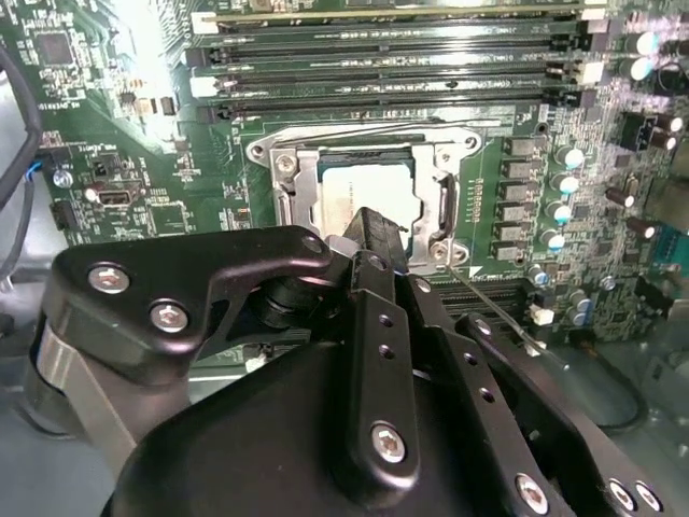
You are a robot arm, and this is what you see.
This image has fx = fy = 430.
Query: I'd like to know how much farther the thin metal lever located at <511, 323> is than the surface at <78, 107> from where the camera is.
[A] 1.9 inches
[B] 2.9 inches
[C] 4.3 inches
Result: [A]
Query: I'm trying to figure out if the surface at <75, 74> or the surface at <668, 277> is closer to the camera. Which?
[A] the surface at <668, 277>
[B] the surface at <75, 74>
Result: [B]
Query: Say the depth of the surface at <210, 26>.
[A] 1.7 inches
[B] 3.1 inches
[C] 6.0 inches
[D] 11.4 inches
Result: [C]
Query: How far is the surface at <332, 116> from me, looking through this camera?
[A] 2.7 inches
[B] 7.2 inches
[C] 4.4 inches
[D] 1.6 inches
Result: [B]
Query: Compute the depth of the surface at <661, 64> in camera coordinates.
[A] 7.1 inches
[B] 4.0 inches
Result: [A]
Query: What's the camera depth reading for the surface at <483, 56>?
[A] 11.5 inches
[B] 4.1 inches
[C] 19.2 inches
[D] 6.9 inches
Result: [D]
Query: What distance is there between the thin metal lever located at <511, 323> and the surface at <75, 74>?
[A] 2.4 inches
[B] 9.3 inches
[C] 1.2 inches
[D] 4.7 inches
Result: [B]
